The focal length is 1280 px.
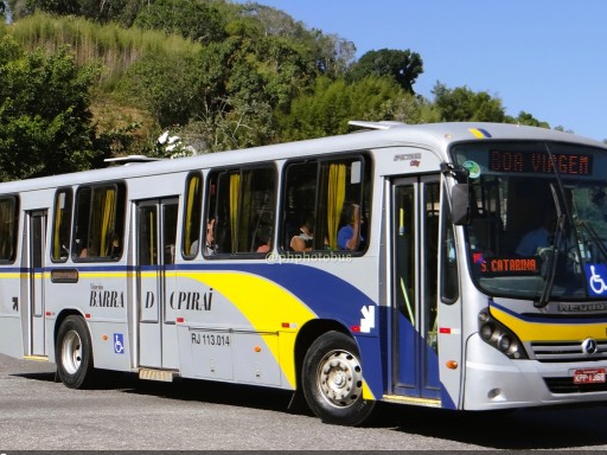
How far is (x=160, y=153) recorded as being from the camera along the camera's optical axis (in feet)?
142

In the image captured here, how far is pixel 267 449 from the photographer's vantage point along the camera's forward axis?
1140 cm

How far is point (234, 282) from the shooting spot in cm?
1498

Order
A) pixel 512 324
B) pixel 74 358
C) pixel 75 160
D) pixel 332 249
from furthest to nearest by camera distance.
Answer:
pixel 75 160 → pixel 74 358 → pixel 332 249 → pixel 512 324

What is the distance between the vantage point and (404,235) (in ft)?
41.1

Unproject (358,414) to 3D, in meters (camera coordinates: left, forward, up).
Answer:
(-0.56, 12.96, -1.90)

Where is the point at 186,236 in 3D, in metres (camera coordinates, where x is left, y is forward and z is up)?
(1.46, 16.03, -0.11)

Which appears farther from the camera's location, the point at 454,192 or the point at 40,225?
the point at 40,225

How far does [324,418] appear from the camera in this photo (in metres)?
13.4

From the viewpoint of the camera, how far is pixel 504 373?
1129 cm

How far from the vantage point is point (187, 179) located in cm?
1614

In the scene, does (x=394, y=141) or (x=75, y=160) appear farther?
(x=75, y=160)

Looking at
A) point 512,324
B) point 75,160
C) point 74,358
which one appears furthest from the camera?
point 75,160

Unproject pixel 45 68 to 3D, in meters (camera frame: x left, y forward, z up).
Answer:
(8.00, 39.76, 4.95)

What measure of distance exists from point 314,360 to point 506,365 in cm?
281

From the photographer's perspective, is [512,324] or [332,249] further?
[332,249]

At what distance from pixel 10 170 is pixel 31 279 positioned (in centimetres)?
1840

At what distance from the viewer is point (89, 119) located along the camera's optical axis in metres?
41.0

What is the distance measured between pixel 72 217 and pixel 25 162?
63.7ft

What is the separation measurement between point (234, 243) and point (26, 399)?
3.69 m

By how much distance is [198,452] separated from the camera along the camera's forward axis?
1128 cm

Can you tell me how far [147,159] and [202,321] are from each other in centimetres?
358

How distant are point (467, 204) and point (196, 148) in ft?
179
